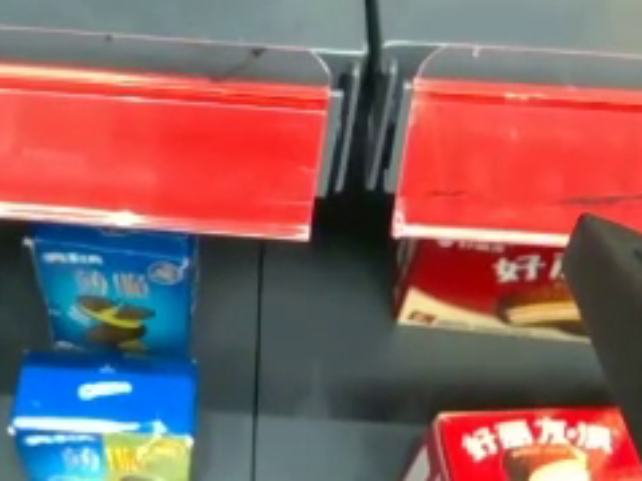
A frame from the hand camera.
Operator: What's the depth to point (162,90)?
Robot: 0.204 meters
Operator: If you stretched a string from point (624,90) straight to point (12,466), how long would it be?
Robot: 0.469 meters
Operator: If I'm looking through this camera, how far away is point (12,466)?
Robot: 0.551 meters
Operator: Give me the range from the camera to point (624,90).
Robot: 0.216 meters
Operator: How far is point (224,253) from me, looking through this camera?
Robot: 0.665 meters
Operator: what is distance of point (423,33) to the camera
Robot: 0.215 meters
